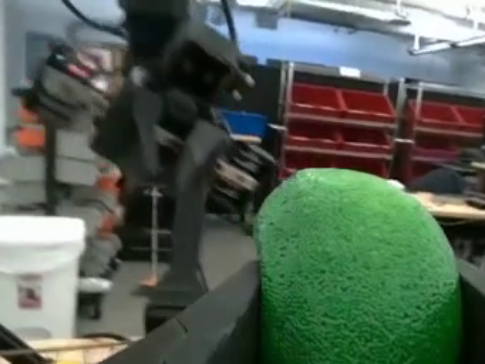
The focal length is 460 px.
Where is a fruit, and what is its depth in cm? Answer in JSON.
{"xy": [361, 312], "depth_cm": 8.5}
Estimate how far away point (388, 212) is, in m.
0.095
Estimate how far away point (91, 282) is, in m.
2.502
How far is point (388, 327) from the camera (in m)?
0.084
